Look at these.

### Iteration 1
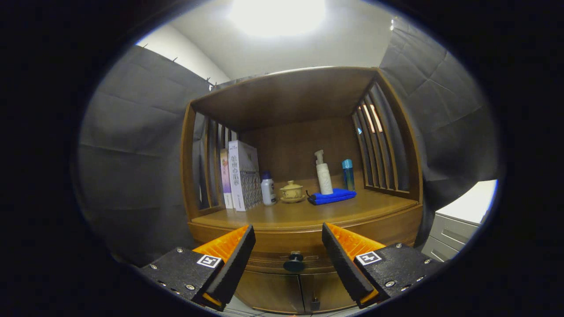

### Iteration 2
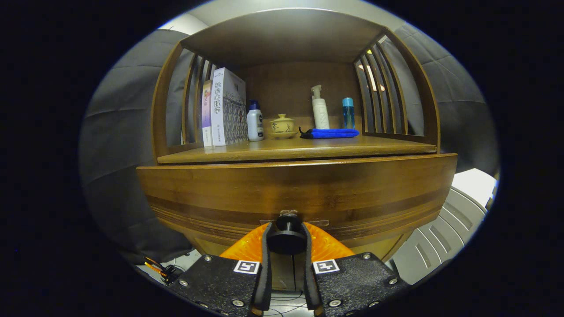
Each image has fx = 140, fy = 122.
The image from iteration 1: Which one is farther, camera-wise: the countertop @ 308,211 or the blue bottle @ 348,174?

the blue bottle


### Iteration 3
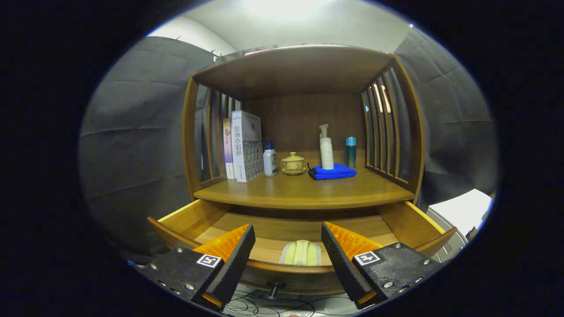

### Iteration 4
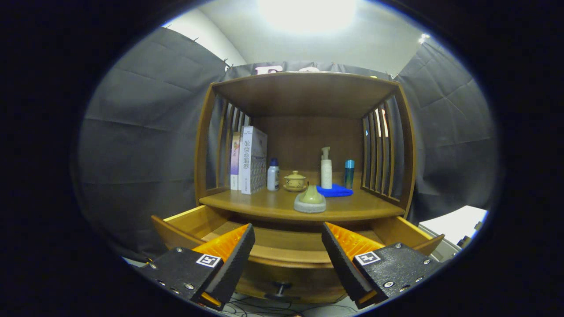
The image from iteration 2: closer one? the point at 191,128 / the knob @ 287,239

the knob @ 287,239

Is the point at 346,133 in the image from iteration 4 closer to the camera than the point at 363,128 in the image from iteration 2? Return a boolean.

false

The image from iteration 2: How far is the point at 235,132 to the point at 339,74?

0.464m

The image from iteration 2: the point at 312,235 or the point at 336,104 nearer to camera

the point at 312,235

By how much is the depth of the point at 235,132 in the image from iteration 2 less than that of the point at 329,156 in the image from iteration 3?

0.110m

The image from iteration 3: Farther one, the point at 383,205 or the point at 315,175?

the point at 315,175

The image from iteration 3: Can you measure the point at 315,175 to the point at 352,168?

0.157m

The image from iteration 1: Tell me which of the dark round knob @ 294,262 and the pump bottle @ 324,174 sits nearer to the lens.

the dark round knob

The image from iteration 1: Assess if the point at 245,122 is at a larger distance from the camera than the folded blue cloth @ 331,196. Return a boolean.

true

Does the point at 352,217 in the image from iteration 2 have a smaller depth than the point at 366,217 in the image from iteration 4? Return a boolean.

true

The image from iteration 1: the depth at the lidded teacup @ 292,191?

0.465m

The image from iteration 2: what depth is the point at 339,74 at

0.428m

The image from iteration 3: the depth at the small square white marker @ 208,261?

0.059m

